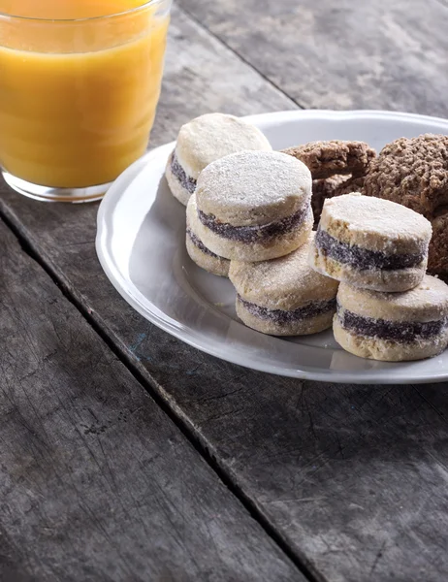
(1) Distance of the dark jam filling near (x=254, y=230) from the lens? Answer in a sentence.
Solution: Its depth is about 59.5 centimeters.
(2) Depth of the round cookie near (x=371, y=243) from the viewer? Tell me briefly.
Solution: Looks like 55.6 centimeters.
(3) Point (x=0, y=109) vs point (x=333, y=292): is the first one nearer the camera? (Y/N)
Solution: N.
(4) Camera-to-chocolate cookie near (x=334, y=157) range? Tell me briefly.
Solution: About 65.7 centimeters from the camera.
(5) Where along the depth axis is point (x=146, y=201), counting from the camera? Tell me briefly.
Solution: Around 67.5 centimeters.
